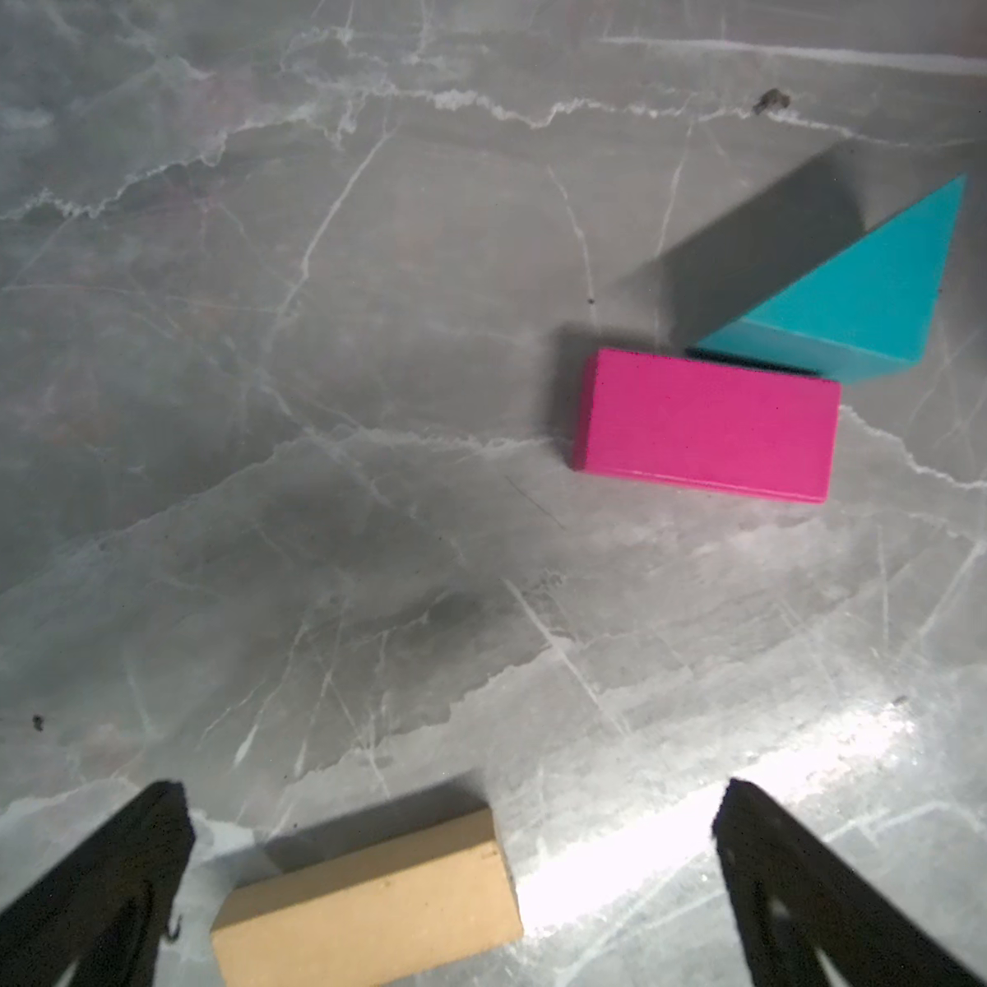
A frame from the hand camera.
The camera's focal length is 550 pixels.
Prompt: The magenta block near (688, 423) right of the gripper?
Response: Yes.

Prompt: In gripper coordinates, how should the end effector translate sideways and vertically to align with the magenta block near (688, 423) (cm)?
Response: right: 5.4, up: 4.1

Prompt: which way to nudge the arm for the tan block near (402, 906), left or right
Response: left

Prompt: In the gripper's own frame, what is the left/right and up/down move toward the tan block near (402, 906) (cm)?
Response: left: 1.6, down: 6.0

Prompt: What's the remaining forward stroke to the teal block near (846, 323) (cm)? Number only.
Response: 6.2

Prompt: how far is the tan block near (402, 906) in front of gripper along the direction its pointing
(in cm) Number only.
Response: 1.7

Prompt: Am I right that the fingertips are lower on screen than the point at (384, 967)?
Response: No.

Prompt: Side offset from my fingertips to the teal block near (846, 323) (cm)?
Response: right: 8.3

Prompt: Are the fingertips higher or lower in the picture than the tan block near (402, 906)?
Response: Higher.

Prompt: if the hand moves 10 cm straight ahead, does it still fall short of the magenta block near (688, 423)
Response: No.

